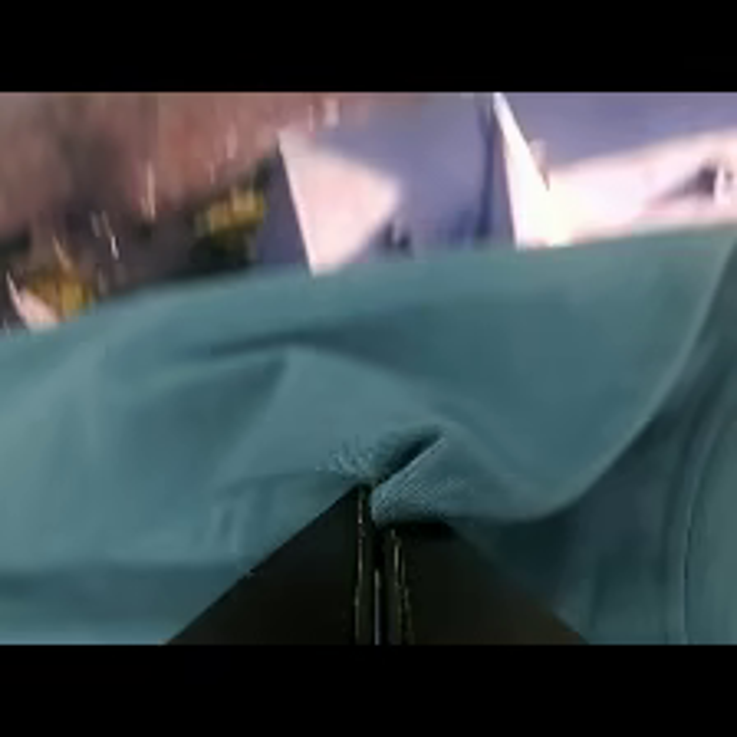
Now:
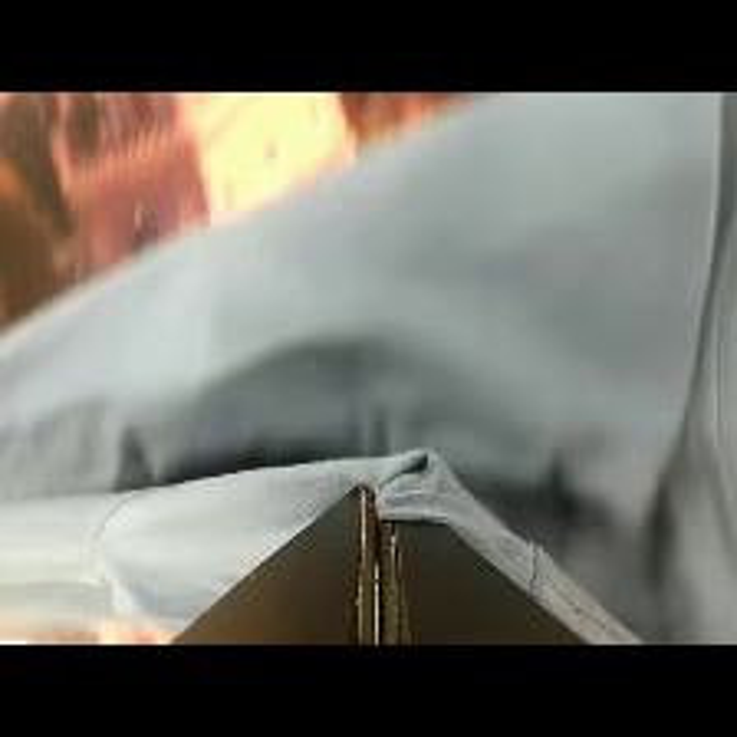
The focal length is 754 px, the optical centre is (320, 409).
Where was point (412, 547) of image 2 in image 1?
on the gripper
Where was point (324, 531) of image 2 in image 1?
on the gripper
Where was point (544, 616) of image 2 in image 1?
on the gripper
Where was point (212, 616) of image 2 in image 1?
on the gripper
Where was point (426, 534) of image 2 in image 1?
on the gripper
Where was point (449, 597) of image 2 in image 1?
on the gripper
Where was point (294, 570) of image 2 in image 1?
on the gripper
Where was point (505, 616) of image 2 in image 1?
on the gripper
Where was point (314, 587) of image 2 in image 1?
on the gripper
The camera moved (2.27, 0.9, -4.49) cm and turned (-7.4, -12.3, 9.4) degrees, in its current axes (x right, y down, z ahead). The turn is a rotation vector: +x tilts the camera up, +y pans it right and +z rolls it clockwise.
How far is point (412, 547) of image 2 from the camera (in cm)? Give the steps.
In image 1: it moves with the camera, so can't triangulate
Depth: about 13.7 cm
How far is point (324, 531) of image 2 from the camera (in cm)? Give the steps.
In image 1: it moves with the camera, so can't triangulate
Depth: about 14.0 cm
